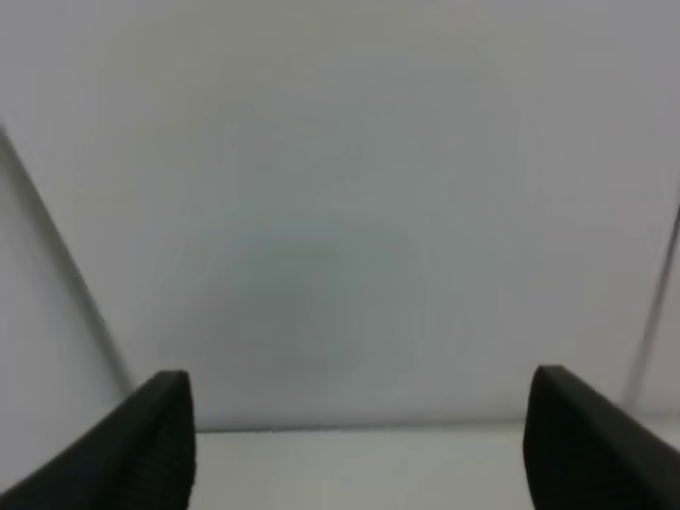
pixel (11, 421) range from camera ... 571 millimetres
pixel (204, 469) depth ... 514 millimetres
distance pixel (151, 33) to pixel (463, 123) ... 182 millimetres
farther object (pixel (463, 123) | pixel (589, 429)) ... Pixel (463, 123)
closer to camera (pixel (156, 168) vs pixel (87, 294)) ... Pixel (156, 168)
